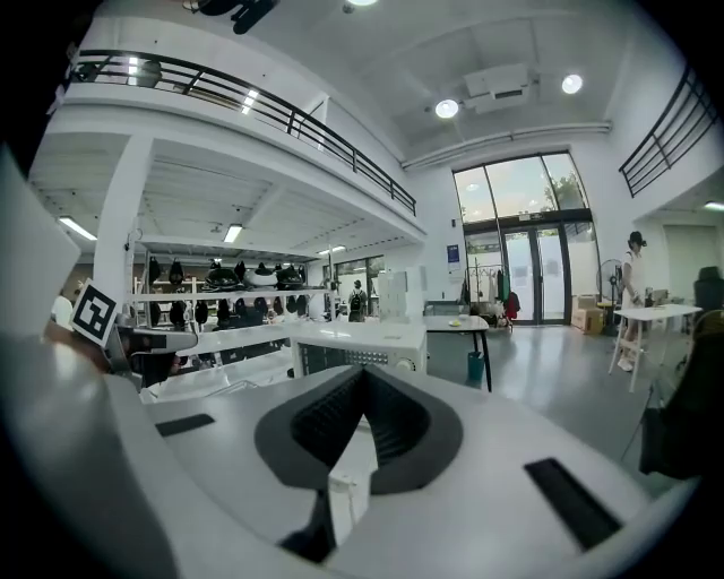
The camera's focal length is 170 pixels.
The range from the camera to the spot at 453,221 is 4.01 metres.
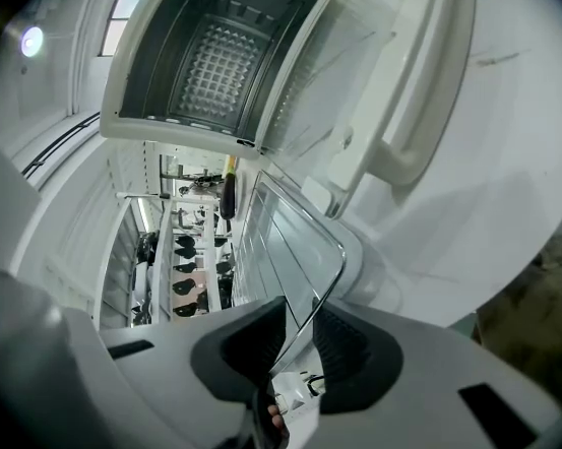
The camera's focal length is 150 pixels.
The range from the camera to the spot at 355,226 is 0.11 metres.
